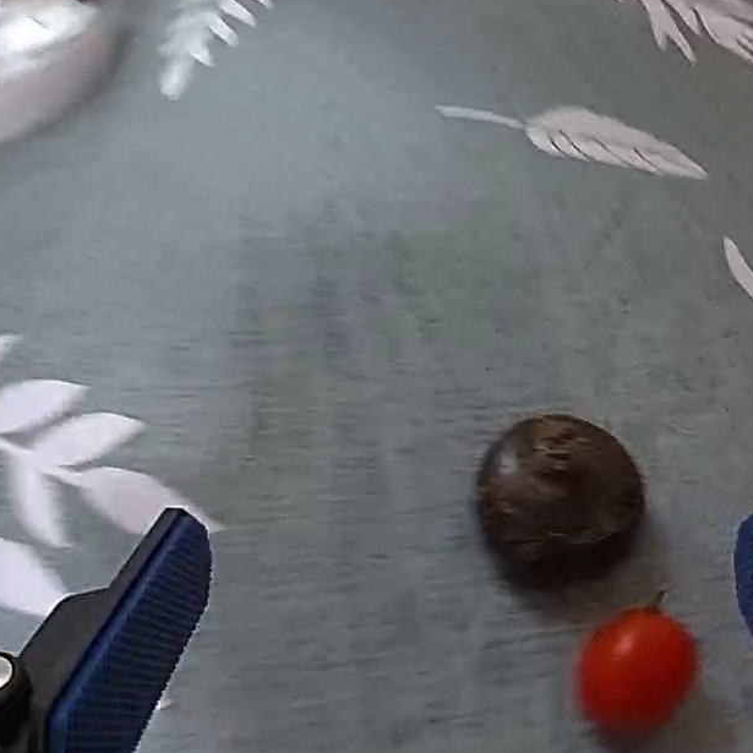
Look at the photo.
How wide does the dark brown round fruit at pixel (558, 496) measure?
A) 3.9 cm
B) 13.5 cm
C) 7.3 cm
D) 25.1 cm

A

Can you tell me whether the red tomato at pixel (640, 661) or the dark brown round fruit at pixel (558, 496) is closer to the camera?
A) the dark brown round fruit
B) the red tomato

B

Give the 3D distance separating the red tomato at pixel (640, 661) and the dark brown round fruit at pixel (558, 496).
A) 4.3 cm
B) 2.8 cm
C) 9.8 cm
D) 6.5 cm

A

